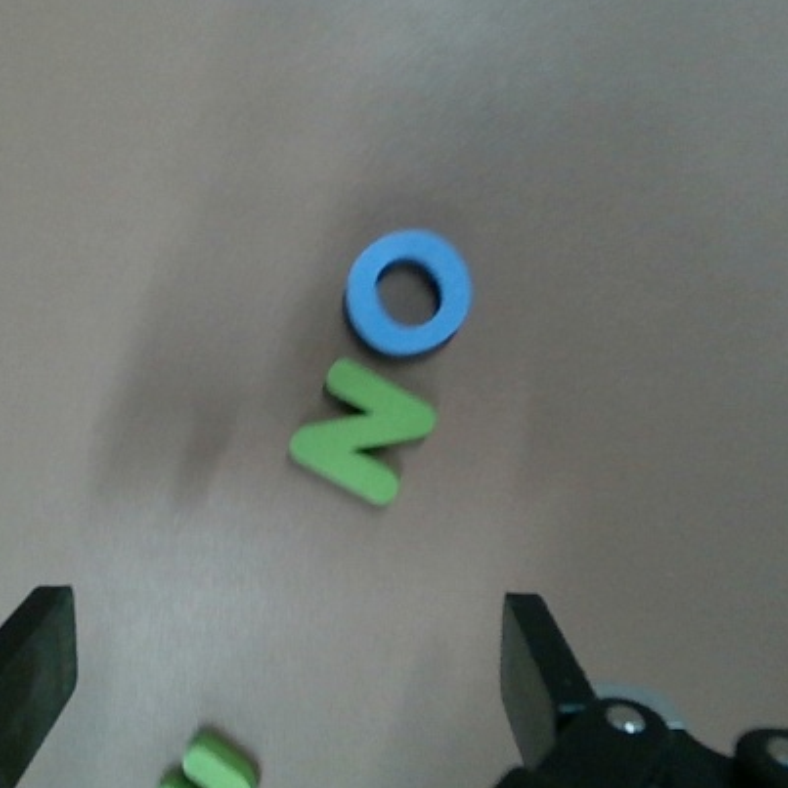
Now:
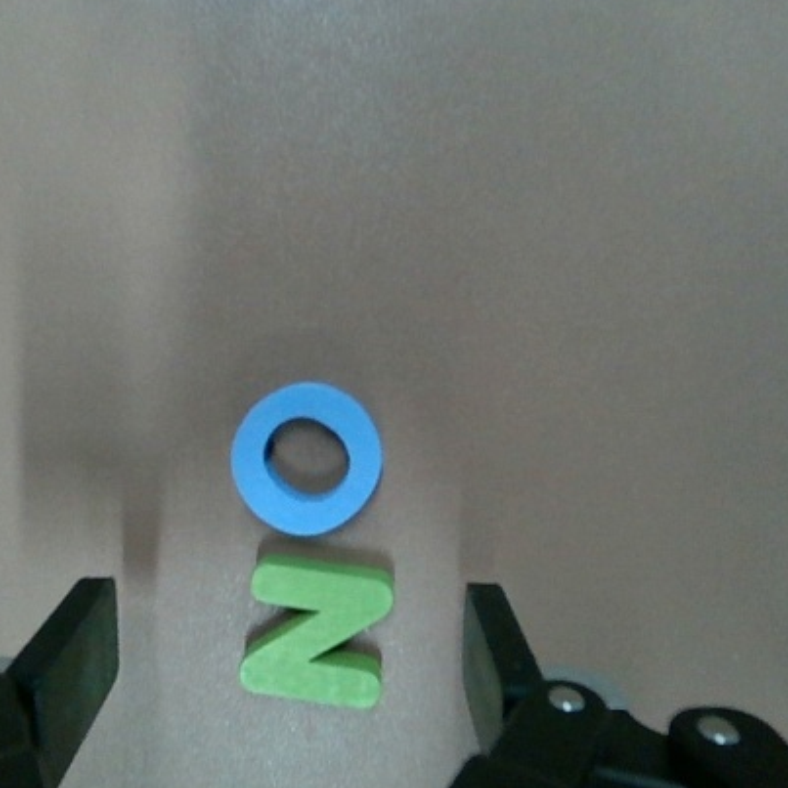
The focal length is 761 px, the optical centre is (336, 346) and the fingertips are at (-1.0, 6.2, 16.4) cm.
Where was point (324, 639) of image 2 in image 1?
[368, 436]
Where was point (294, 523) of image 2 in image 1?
[378, 337]
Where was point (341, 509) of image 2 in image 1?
[420, 340]
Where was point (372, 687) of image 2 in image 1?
[391, 487]
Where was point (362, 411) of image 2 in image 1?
[465, 272]
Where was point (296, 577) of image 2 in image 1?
[363, 380]
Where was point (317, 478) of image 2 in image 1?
[406, 315]
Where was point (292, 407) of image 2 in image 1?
[408, 249]
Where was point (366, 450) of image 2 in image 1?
[457, 304]
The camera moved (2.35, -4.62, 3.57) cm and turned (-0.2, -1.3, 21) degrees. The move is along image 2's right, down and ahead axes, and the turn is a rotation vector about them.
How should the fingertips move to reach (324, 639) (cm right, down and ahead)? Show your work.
In image 1: (368, 436)
Lens distortion: small
Corrected for the turn = (368, 436) rotated by (0.2, 1.3, -21) degrees = (415, 413)
Disparity in y = 413 − 639 = -226 px
Pixels from centre = 413 − 346 = 67 px
Depth = (focal length × move down − pixels from centre × move ahead) / disparity = (761 × (-4.62) − 67 × 3.57) / (-226) = (-3515.82 − 239.19) / (-226) = -3755.01 / (-226) = 16.6 cm
Right of the camera = (x − centre x) × depth / focal length = (324 − 336) × 16.6 / 761 = -0.3 cm
Down from the camera = (y − centre y) × depth / focal length = (639 − 346) × 16.6 / 761 = 6.4 cm
From the fingertips = (right, down, depth) − fingertips = (-0.3, 6.4, 16.6) − (-1.0, 6.2, 16.4) = (0.7, 0.2, 0.2) cm
Between the fingers? yes
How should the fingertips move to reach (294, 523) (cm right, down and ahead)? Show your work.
In image 1: (378, 337)
Lens distortion: small
Corrected for the turn = (378, 337) rotated by (0.2, 1.3, -21) degrees = (388, 317)
Disparity in y = 317 − 523 = -206 px
Pixels from centre = 317 − 346 = -29 px
Depth = (focal length × move down − pixels from centre × move ahead) / disparity = (761 × (-4.62) − (-29) × 3.57) / (-206) = (-3515.82 − (-103.53)) / (-206) = -3412.29 / (-206) = 16.6 cm
Right of the camera = (x − centre x) × depth / focal length = (294 − 336) × 16.6 / 761 = -0.9 cm
Down from the camera = (y − centre y) × depth / focal length = (523 − 346) × 16.6 / 761 = 3.9 cm
From the fingertips = (right, down, depth) − fingertips = (-0.9, 3.9, 16.6) − (-1.0, 6.2, 16.4) = (0.1, -2.3, 0.2) cm
Between the fingers? no
